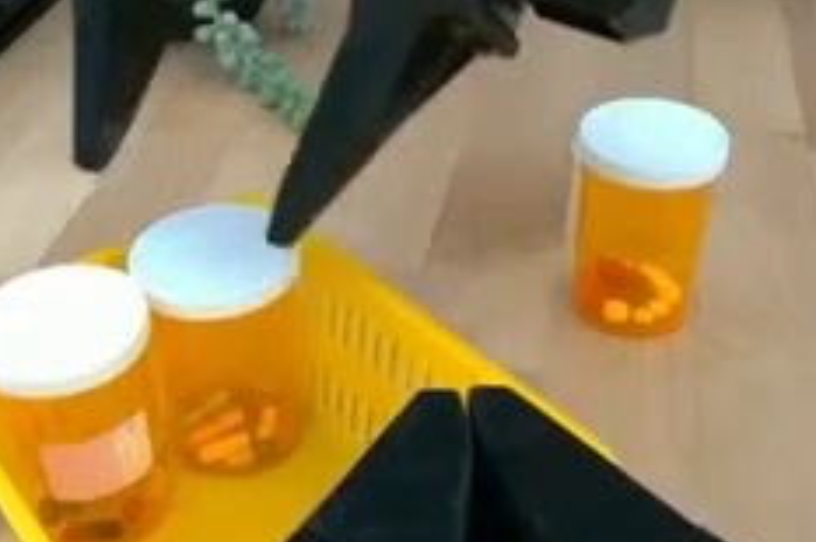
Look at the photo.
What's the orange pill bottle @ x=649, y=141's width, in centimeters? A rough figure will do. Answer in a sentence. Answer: The orange pill bottle @ x=649, y=141 is approximately 4 cm in width.
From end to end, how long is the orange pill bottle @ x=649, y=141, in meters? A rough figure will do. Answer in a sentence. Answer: The longest visible dimension of the orange pill bottle @ x=649, y=141 is 0.08 m.
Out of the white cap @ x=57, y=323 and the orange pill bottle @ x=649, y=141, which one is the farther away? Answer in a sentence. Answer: As for the white cap @ x=57, y=323 and the orange pill bottle @ x=649, y=141, the farther away is the orange pill bottle.
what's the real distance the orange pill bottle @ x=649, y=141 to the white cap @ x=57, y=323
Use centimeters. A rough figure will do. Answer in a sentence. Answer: The distance of the orange pill bottle @ x=649, y=141 from the white cap @ x=57, y=323 is about 18 cm.
